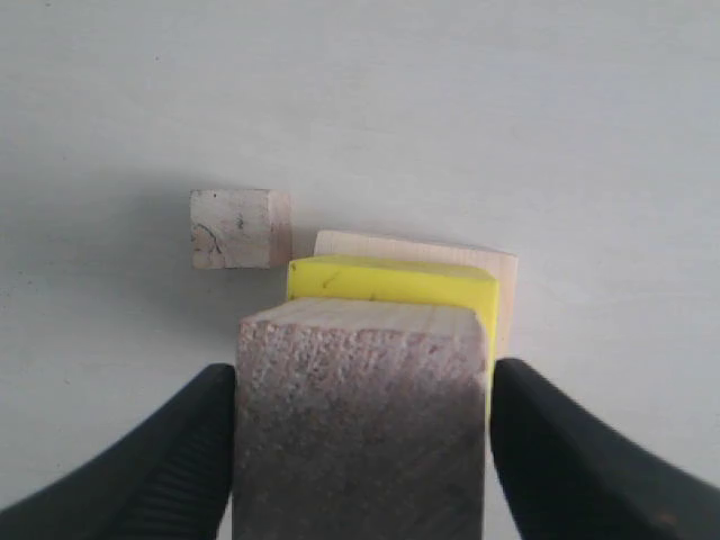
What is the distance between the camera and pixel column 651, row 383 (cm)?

27.8 centimetres

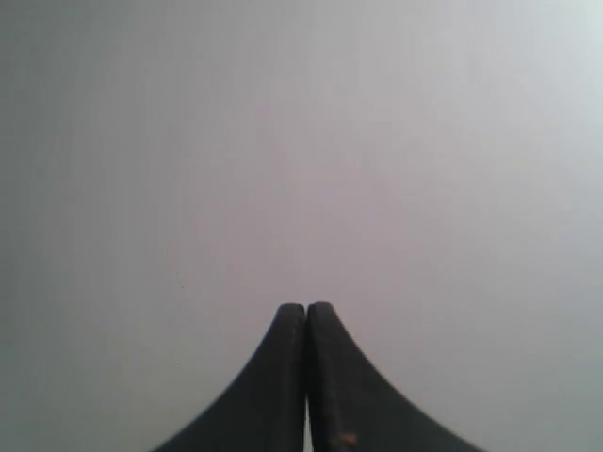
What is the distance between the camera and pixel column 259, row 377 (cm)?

8.2 centimetres

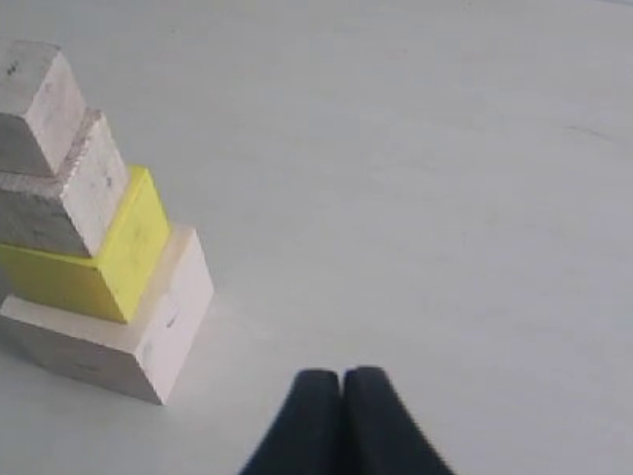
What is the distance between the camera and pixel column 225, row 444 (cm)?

46.2 centimetres

